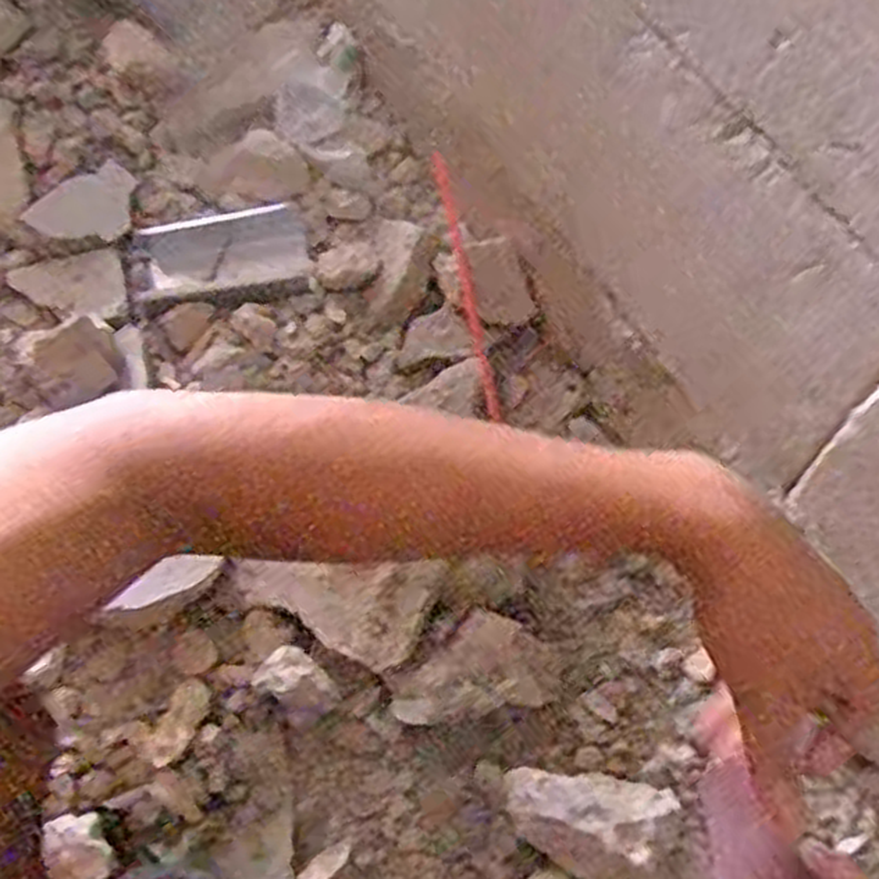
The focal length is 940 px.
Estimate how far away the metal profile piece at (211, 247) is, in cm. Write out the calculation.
Edges: (133, 271), (308, 243)
Real span ≈ 15.5 cm
Apparent span = sqrt((308 - 133)^2 + (271 - 243)^2) = 177 px
Distance = focal length * real span / apparent span = 940 * 15.5 / 177 = 82.3 cm
